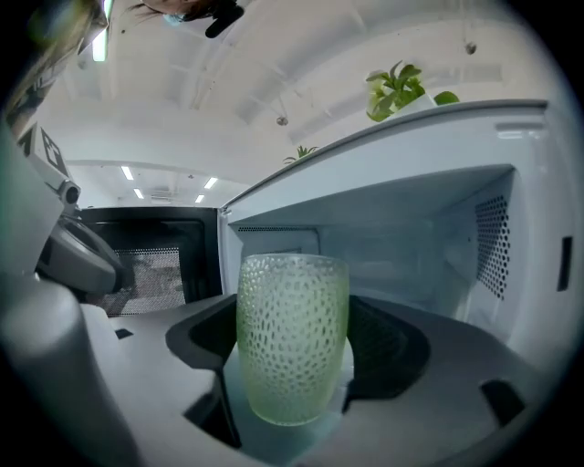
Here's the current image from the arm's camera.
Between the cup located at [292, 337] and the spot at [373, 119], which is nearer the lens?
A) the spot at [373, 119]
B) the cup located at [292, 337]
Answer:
B
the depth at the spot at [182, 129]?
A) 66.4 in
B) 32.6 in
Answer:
A
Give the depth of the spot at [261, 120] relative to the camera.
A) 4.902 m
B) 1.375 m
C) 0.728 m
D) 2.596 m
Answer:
D
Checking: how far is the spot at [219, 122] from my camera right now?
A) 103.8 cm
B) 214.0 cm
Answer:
B
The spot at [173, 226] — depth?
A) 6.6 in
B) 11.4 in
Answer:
A
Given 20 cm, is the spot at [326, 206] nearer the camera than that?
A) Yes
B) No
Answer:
A
